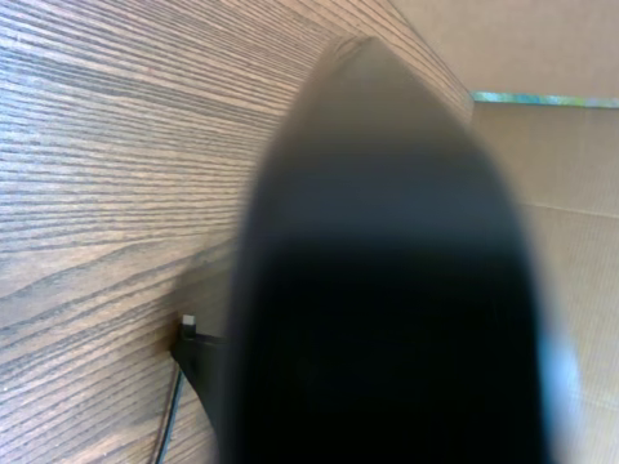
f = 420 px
Camera distance of the spot at x=133, y=319 in metres?
The spot at x=133, y=319 has a depth from the camera of 0.26m.
depth from camera for the spot at x=535, y=204
(Unit: metres)
From the lens, the spot at x=535, y=204 is about 0.89m away.
quick q: the spot at x=302, y=98 farther from cam than the spot at x=92, y=65?
yes
Looking at this photo, what's the depth of the spot at x=164, y=347 in metres?
Measured from the camera, the spot at x=164, y=347 is 0.28m away.
